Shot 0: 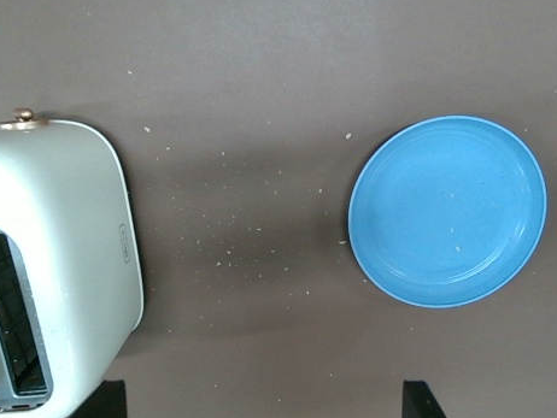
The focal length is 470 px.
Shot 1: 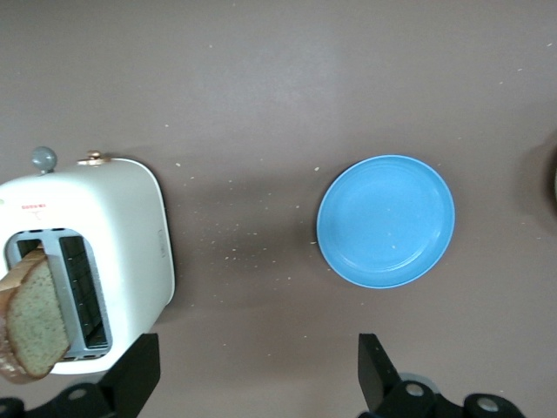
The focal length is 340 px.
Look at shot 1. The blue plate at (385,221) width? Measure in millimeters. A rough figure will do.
200 millimetres.
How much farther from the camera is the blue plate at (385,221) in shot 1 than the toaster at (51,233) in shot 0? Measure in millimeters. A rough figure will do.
172 millimetres.
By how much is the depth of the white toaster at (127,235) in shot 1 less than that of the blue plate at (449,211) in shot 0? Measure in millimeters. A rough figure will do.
107 millimetres.
